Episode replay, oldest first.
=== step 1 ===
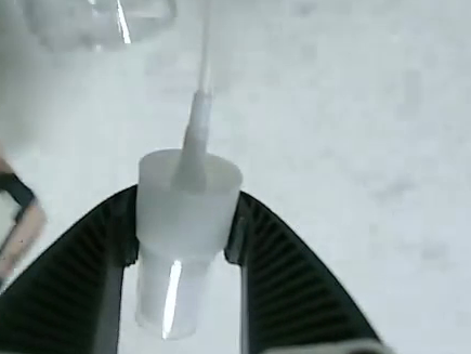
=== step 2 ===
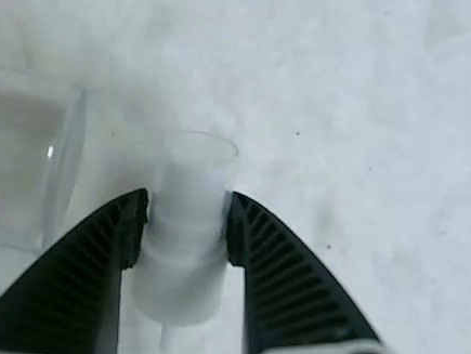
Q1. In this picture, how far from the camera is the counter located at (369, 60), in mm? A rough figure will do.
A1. 143 mm

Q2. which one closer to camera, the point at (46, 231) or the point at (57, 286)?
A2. The point at (57, 286)

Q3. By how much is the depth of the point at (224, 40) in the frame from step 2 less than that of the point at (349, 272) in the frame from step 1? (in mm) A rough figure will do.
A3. 93 mm

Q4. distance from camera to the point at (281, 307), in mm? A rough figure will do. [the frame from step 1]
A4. 97 mm

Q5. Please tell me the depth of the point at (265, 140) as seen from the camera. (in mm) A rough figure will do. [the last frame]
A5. 143 mm

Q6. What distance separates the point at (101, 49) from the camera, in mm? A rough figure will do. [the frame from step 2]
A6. 133 mm

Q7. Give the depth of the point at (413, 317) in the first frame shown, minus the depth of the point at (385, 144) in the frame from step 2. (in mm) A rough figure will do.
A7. 91 mm

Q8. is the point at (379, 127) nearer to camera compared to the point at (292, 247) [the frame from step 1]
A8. No

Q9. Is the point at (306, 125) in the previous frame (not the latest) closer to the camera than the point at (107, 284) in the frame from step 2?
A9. No

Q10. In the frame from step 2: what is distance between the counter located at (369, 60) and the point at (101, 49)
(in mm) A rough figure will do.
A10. 77 mm

